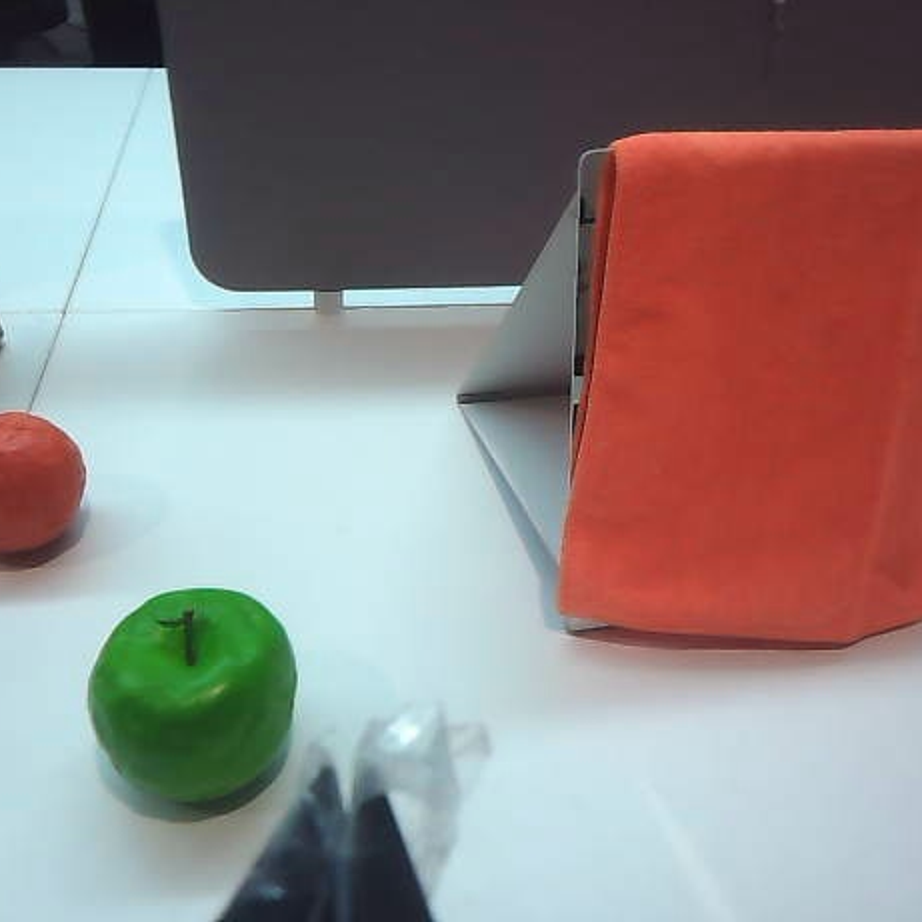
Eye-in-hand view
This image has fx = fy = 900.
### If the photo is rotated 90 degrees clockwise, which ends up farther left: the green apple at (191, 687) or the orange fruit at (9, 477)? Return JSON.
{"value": "the green apple"}

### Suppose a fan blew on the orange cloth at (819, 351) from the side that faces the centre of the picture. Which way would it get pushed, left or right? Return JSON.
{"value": "right"}

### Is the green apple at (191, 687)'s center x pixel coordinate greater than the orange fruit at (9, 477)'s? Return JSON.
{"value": "yes"}

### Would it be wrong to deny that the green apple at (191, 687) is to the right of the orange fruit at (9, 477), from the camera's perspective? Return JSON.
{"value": "yes"}

